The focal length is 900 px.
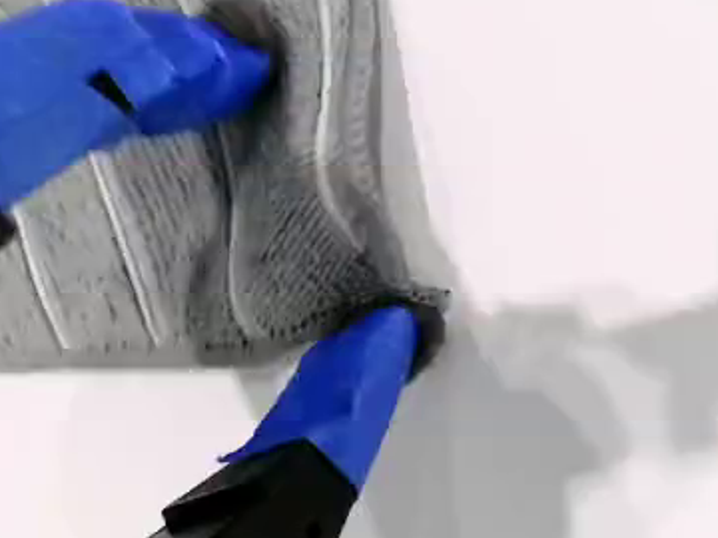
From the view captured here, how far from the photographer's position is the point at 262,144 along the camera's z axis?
14.9cm

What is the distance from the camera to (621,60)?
121 millimetres

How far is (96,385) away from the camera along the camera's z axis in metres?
0.19

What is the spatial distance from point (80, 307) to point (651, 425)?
11.0 centimetres

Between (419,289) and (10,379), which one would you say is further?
(10,379)

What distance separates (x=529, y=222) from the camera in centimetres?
13.6

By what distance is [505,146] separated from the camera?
13.4 cm

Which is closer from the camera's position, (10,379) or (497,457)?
(497,457)

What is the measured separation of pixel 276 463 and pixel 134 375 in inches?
3.27

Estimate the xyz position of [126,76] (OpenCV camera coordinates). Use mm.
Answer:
(-28, -23, 113)

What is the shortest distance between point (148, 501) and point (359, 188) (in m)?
0.09

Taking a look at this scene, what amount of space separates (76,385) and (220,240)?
53 mm

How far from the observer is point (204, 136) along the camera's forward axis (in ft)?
0.52

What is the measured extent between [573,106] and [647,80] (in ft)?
0.04

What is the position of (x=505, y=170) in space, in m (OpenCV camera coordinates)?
(0.022, -0.015, 0.135)

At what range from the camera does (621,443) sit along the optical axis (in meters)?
0.14

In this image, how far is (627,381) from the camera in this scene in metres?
0.14

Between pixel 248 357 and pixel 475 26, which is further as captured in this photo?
pixel 248 357

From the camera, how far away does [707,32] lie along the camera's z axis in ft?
0.37

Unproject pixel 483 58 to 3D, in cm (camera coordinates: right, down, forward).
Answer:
(1.8, -3.1, 13.1)

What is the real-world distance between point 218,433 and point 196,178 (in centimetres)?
5.0
